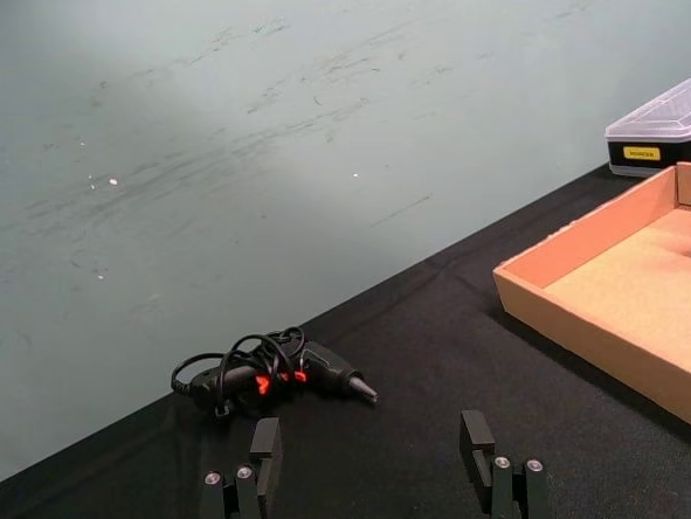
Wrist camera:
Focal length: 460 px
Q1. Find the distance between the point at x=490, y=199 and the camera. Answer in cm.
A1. The camera is 80.4 cm from the point at x=490, y=199.

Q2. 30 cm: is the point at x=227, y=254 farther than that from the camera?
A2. Yes

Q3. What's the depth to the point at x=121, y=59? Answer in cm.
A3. About 58.2 cm from the camera.

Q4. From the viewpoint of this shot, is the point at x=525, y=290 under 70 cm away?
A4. Yes

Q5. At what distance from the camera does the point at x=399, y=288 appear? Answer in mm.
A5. It's 453 mm away.

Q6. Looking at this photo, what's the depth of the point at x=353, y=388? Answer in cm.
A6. Somewhere near 33.8 cm.

